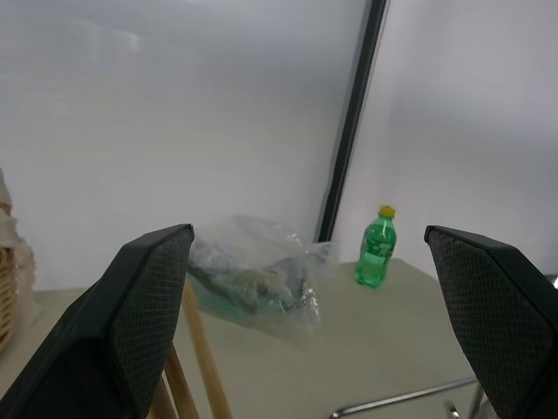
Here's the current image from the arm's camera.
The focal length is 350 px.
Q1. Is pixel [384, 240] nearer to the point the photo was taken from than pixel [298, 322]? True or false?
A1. False

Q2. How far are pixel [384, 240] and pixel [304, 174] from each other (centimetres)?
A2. 31.4 cm

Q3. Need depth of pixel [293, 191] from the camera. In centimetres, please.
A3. 89.2 cm

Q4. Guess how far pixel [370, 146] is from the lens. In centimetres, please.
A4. 95.3 cm

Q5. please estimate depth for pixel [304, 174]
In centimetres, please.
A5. 89.3 cm

